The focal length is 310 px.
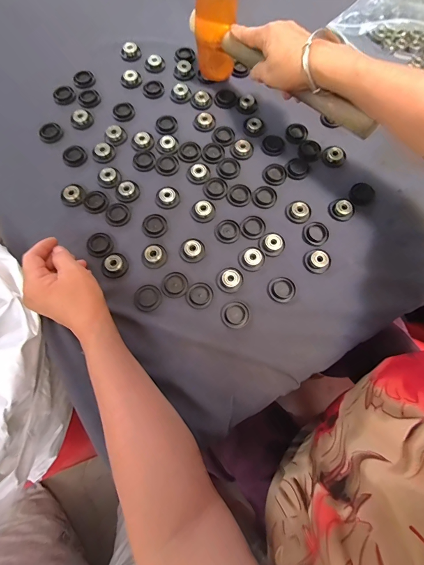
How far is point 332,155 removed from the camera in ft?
1.449

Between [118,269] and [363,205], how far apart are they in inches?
13.48

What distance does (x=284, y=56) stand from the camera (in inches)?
13.44

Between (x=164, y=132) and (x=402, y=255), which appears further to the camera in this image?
(x=164, y=132)

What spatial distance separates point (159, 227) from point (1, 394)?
0.881 ft

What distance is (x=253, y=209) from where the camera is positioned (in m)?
0.420

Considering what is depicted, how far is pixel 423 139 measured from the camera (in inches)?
12.25

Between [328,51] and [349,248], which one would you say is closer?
[328,51]

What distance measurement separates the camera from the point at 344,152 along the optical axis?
1.467 ft

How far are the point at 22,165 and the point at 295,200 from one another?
40.2cm

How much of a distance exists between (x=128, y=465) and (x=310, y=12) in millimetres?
754

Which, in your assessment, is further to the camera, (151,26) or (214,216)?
(151,26)

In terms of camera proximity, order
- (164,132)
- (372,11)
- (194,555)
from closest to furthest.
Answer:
(194,555), (164,132), (372,11)

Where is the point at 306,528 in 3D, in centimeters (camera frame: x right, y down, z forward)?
(7.7, 20.0, 25.0)

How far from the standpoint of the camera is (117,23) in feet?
1.730

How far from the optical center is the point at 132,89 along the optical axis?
48.0 centimetres

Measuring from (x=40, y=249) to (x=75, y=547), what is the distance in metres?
0.667

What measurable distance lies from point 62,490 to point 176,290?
2.270 feet

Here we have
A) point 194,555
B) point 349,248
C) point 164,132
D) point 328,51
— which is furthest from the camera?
point 164,132

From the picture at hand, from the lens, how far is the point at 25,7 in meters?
0.544

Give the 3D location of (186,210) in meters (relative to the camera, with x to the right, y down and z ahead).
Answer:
(-0.035, -0.099, 0.423)

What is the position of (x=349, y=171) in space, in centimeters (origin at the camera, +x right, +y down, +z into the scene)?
(19.7, -16.0, 44.2)

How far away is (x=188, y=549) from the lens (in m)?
0.246
